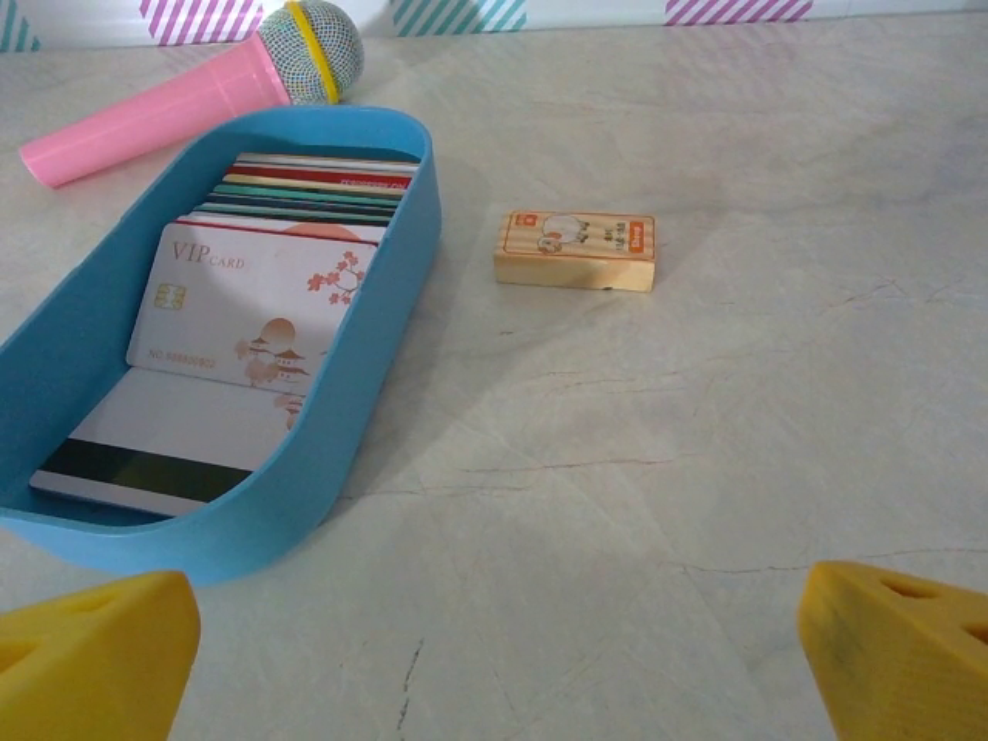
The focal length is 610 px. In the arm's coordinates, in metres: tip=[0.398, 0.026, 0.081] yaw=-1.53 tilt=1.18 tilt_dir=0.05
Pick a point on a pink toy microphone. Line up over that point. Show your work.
Pink toy microphone: pixel (303, 57)
Where the gripper would land: (504, 712)
Gap right in the picture ≈ -0.097 m
Gap up in the picture ≈ 0.291 m
Picture right, in the arm's axes = (cos(yaw), sin(yaw)) = (cos(-1.53), sin(-1.53)) = (0.041, -0.999)
Picture up, in the arm's axes = (-sin(yaw), cos(yaw)) = (0.999, 0.041)
Move = gap right × picture right + gap up × picture up = -0.097 × (0.041, -0.999) + 0.291 × (0.999, 0.041) = (0.287, 0.109) m
New position = tip + move = (0.398, 0.026) + (0.287, 0.109) = (0.685, 0.135) m
Length of the move = √(0.287² + 0.109²) = 0.307 m
Already lined up (within 0.02 m)? 0.307 ≥ 0.02, so no
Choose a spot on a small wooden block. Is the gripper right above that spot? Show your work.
Small wooden block: pixel (550, 247)
Where the gripper would land: (504, 712)
Gap right in the picture ≈ 0.021 m
Gap up in the picture ≈ 0.156 m
Picture right, in the arm's axes = (cos(yaw), sin(yaw)) = (cos(-1.53), sin(-1.53)) = (0.041, -0.999)
Picture up, in the arm's axes = (-sin(yaw), cos(yaw)) = (0.999, 0.041)
Move = gap right × picture right + gap up × picture up = 0.021 × (0.041, -0.999) + 0.156 × (0.999, 0.041) = (0.157, -0.015) m
New position = tip + move = (0.398, 0.026) + (0.157, -0.015) = (0.555, 0.011) m
Length of the move = √(0.157² + (-0.015)²) = 0.158 m
Lined up (within 0.02 m)? 0.158 ≥ 0.02, so no
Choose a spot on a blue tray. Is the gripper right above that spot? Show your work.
Blue tray: pixel (64, 358)
Where the gripper would land: (504, 712)
Gap right in the picture ≈ -0.139 m
Gap up in the picture ≈ 0.096 m
Picture right, in the arm's axes = (cos(yaw), sin(yaw)) = (cos(-1.53), sin(-1.53)) = (0.041, -0.999)
Picture up, in the arm's axes = (-sin(yaw), cos(yaw)) = (0.999, 0.041)
Move = gap right × picture right + gap up × picture up = -0.139 × (0.041, -0.999) + 0.096 × (0.999, 0.041) = (0.090, 0.143) m
New position = tip + move = (0.398, 0.026) + (0.090, 0.143) = (0.488, 0.169) m
Length of the move = √(0.090² + 0.143²) = 0.169 m
Lined up (within 0.02 m)? 0.169 ≥ 0.02, so no
